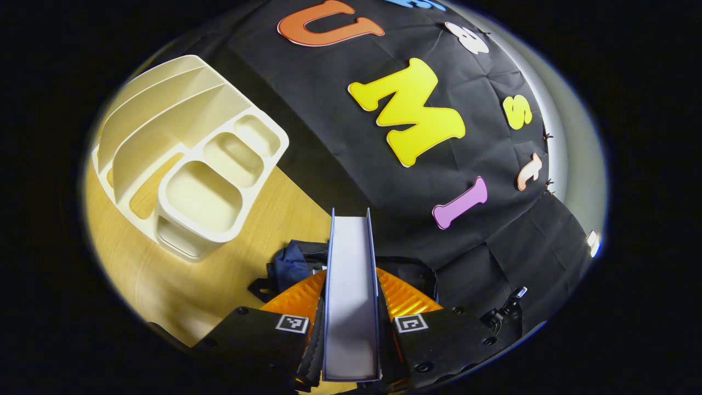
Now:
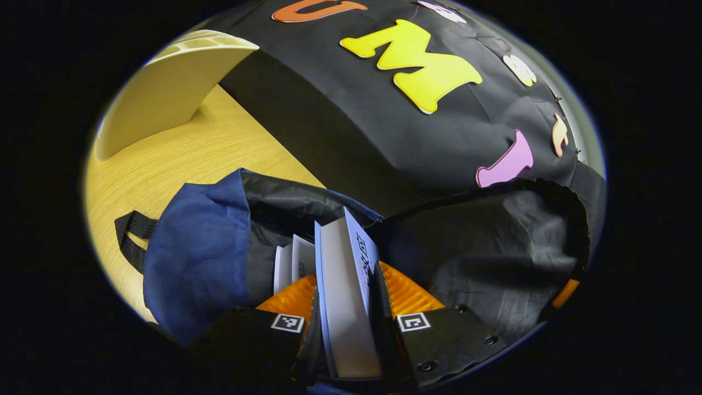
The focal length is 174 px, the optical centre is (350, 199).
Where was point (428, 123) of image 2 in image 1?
[404, 174]
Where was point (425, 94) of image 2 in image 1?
[409, 150]
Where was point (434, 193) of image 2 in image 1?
[399, 219]
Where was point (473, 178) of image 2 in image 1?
[429, 212]
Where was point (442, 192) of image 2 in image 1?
[405, 219]
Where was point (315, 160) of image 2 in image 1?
[319, 195]
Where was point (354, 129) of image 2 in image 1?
[350, 179]
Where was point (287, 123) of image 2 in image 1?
[299, 169]
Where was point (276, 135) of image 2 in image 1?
[290, 176]
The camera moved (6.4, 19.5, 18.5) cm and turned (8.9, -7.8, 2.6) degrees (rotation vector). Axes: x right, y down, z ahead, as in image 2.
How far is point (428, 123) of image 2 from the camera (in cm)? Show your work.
In image 1: (404, 174)
Lens distortion: too large to triangulate
Depth by eye ≈ 36.3 cm
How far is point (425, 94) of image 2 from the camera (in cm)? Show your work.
In image 1: (409, 150)
Lens distortion: too large to triangulate
Depth by eye ≈ 33.1 cm
